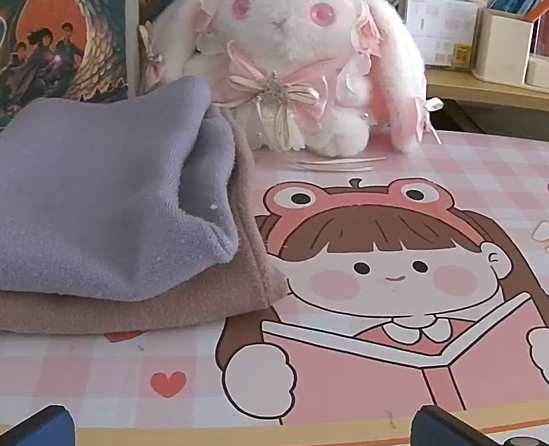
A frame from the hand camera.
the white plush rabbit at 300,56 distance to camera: 381 millimetres
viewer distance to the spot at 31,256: 224 millimetres
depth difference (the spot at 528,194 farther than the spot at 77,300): 149 millimetres
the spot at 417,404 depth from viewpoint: 225 millimetres
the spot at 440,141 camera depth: 461 millimetres
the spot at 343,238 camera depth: 330 millimetres
